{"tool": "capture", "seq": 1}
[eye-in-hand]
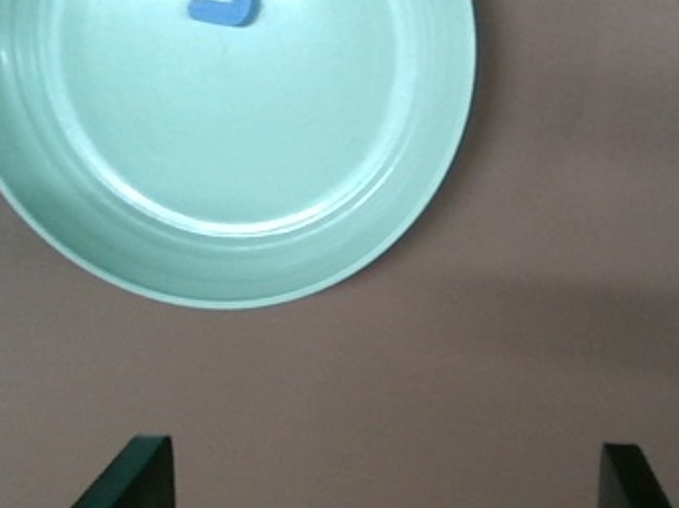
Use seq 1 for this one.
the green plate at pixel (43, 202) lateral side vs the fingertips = left
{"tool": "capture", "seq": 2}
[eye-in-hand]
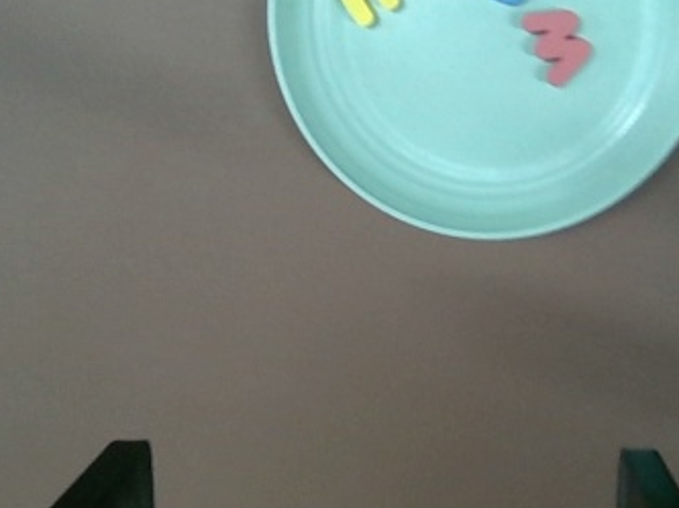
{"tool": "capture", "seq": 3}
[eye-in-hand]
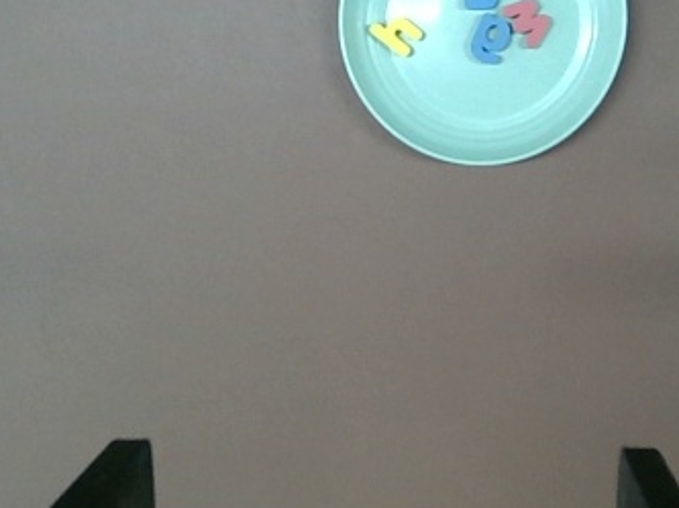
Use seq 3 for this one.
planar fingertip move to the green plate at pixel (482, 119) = 1.7 inches to the right; 3.0 inches up
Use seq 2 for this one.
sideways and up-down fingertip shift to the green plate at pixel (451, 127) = 0.7 inches to the right; 2.8 inches up
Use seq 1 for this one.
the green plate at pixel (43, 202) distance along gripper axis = 6.0 inches
